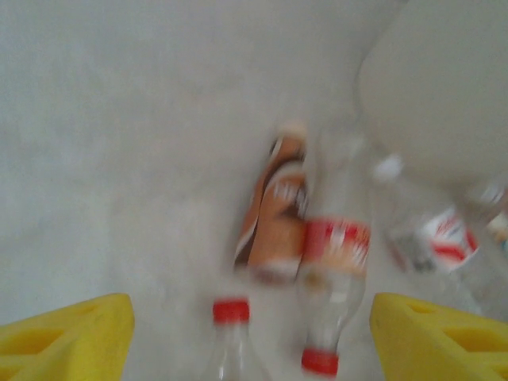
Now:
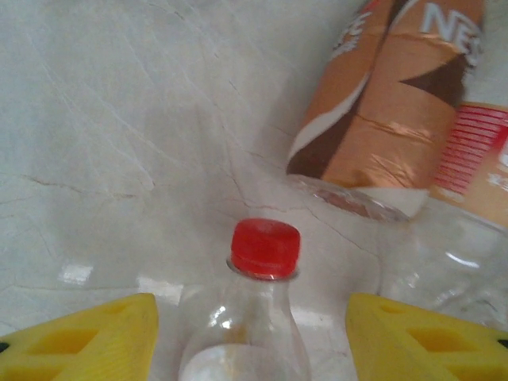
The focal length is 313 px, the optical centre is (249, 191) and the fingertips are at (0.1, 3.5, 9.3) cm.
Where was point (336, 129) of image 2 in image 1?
[250, 240]
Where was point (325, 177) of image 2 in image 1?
[249, 262]
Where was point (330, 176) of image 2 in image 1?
[251, 261]
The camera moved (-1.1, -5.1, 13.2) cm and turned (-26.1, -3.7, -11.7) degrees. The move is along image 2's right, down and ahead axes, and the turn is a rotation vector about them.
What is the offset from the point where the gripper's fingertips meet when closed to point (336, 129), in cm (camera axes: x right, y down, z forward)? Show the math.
In image 1: (250, 240)
Lens distortion: small
Corrected for the turn = (250, 240) rotated by (26.1, 3.7, 11.7) degrees = (276, 96)
Disparity in x = 276 - 336 = -60 px
Pixels from centre = 276 - 249 = 27 px
Depth = (focal length * move right - pixels from centre * move ahead) / disparity = (313 * (-1.1) - 27 * 13.2) / (-60) = (-344.3 - 356.4) / (-60) = -700.7 / (-60) = 11.7 cm
Right of the camera = (x - centre x) * depth / focal length = (336 - 249) * 11.7 / 313 = 3.3 cm
Down from the camera = (y - centre y) * depth / focal length = (129 - 191) * 11.7 / 313 = -2.3 cm
Offset = (right, down, depth) - fingertips = (3.3, -2.3, 11.7) - (0.1, 3.5, 9.3) = (3.2, -5.8, 2.4) cm
Between the fingers? no
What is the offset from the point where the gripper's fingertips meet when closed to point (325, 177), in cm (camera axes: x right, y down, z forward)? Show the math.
In image 1: (249, 262)
Lens distortion: small
Corrected for the turn = (249, 262) rotated by (26.1, 3.7, 11.7) degrees = (270, 118)
Disparity in y = 118 - 177 = -59 px
Pixels from centre = 118 - 191 = -73 px
Depth = (focal length * move down - pixels from centre * move ahead) / disparity = (313 * (-5.1) - (-73) * 13.2) / (-59) = (-1596.3 - (-963.6)) / (-59) = -632.7 / (-59) = 10.7 cm
Right of the camera = (x - centre x) * depth / focal length = (325 - 249) * 10.7 / 313 = 2.6 cm
Down from the camera = (y - centre y) * depth / focal length = (177 - 191) * 10.7 / 313 = -0.5 cm
Offset = (right, down, depth) - fingertips = (2.6, -0.5, 10.7) - (0.1, 3.5, 9.3) = (2.5, -4.0, 1.4) cm
Between the fingers? no
